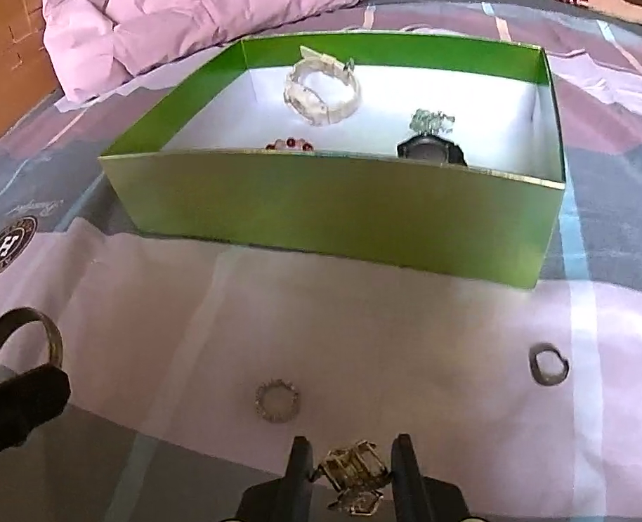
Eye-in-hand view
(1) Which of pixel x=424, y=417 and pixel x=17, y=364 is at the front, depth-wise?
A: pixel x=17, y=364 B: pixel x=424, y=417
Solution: B
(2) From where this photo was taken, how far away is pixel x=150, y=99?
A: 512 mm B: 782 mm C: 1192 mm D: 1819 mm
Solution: A
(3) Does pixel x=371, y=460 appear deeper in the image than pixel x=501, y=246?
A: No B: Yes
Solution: A
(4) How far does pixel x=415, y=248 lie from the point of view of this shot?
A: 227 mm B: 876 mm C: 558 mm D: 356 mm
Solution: A
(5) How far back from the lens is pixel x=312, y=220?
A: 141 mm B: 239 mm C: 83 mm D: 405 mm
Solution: B
